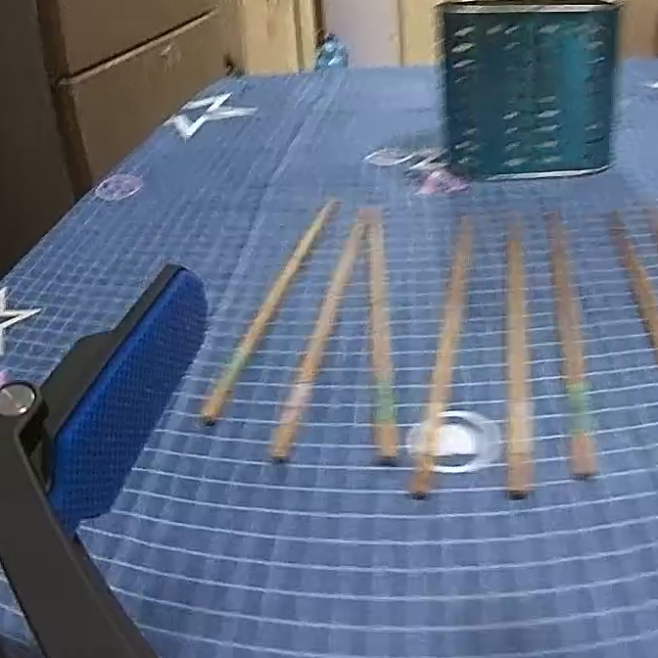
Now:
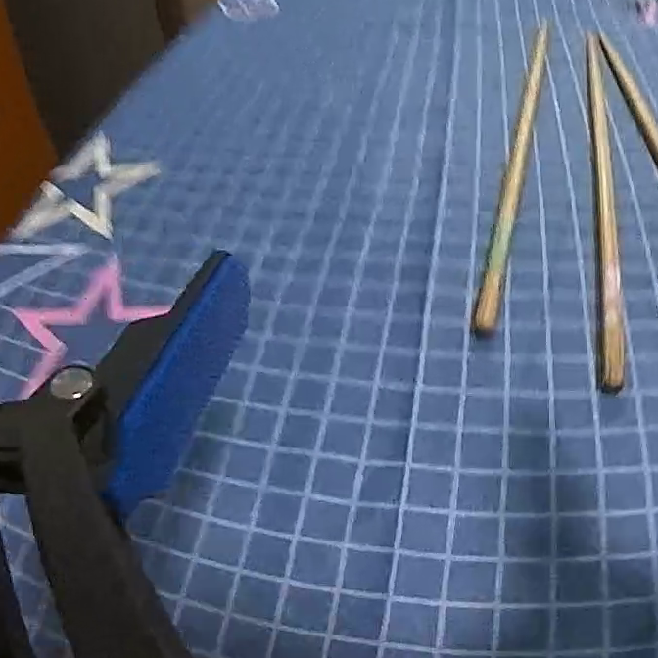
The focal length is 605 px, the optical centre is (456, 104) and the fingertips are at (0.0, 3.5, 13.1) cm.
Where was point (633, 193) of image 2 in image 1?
[343, 335]
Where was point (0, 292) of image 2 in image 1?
out of view
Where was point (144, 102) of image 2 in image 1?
[34, 264]
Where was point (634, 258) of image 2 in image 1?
[327, 379]
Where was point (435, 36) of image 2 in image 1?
[245, 213]
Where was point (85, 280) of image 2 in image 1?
out of view
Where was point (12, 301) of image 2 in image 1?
out of view
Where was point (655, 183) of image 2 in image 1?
[363, 327]
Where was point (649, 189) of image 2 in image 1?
[358, 331]
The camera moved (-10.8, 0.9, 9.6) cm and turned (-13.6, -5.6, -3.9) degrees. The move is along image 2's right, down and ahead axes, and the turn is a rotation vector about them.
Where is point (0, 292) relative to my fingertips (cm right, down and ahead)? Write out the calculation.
In image 1: out of view, so can't triangulate
Depth: about 18.2 cm
Right of the camera: about -18.3 cm
Down from the camera: about 7.5 cm
Offset = (right, down, depth) - fingertips = (-18.3, 7.5, 18.2) - (0.0, 3.5, 13.1) = (-18.3, 4.0, 5.1) cm
Is that point where the fingertips would close? no
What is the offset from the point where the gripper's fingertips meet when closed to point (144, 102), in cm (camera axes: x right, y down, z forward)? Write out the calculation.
In image 1: (34, 264)
Lens distortion: too large to triangulate
Depth: about 30.6 cm
Right of the camera: about -17.5 cm
Down from the camera: about -0.1 cm
Offset = (right, down, depth) - fingertips = (-17.5, -0.1, 30.6) - (0.0, 3.5, 13.1) = (-17.5, -3.6, 17.5) cm
Is that point where the fingertips would close? no
